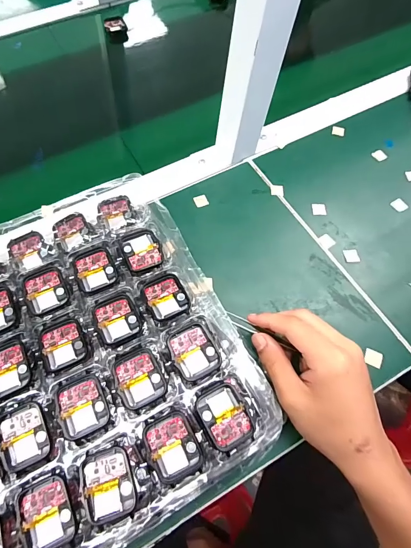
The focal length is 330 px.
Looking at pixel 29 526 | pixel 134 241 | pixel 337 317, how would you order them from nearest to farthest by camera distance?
pixel 29 526 → pixel 134 241 → pixel 337 317

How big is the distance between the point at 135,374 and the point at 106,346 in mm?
36

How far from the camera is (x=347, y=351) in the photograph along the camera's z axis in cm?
27.4

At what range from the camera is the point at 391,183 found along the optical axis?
1.485 feet

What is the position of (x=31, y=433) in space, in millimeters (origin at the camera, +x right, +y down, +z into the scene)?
(-136, 124, 244)

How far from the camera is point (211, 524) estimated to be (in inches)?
28.81

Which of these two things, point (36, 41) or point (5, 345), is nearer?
point (5, 345)

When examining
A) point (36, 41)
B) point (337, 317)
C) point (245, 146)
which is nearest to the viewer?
point (337, 317)

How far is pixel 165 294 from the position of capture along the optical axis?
0.31 meters

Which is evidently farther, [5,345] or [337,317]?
[337,317]

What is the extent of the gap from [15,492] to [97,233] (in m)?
0.23

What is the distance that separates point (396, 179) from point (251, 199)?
195 mm

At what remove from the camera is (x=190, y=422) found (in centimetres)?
25.9

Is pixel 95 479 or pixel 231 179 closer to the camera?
pixel 95 479

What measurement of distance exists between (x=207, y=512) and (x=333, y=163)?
0.78 m

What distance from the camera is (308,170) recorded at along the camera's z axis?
44.9 cm

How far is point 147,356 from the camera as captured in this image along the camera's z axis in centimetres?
27.8

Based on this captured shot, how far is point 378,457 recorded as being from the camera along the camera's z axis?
277mm

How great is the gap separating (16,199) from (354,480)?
1.588 feet

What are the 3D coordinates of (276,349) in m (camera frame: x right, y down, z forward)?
(0.060, 0.066, 0.299)

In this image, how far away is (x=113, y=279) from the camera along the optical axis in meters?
0.31

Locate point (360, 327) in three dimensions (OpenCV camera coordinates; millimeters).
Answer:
(157, 55, 363)

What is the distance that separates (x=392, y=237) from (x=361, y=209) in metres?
0.05
